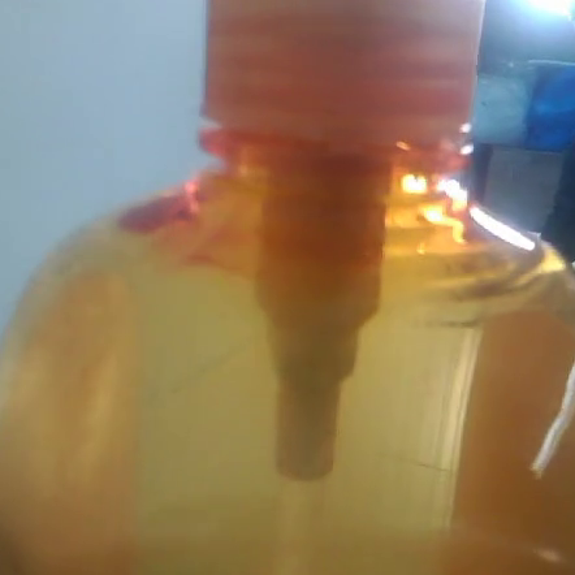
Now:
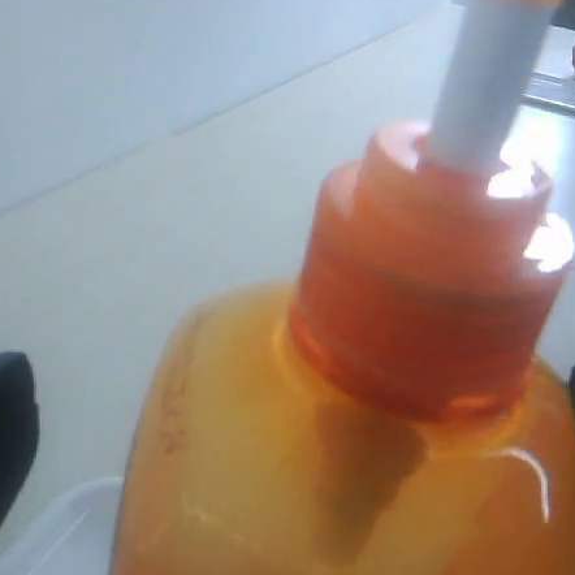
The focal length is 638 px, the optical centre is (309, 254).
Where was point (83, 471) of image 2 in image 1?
out of view
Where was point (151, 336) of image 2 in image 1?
out of view
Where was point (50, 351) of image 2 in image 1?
out of view
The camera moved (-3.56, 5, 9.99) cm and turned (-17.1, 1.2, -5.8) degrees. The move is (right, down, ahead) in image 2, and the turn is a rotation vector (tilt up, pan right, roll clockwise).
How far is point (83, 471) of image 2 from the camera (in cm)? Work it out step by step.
Match in image 1: out of view, so can't triangulate
Depth ≈ 32.0 cm
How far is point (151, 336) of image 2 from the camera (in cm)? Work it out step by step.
Match in image 1: out of view, so can't triangulate
Depth ≈ 40.9 cm
